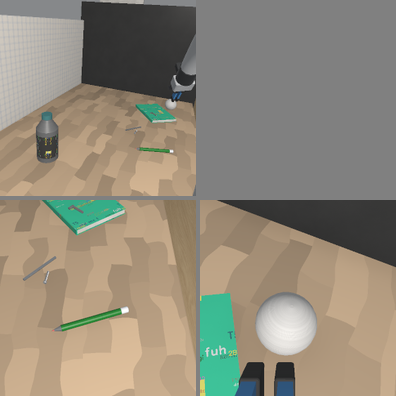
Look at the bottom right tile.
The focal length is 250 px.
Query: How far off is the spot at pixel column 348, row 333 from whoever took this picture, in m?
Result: 0.278 metres.
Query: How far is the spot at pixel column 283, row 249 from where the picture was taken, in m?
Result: 0.329 metres.
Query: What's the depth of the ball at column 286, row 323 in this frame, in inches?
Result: 8.2 inches.
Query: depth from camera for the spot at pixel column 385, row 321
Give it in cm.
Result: 29.7 centimetres.
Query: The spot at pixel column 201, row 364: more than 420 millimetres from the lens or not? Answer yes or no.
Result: No.
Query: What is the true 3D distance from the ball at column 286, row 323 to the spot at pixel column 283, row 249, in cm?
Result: 14.8 centimetres.
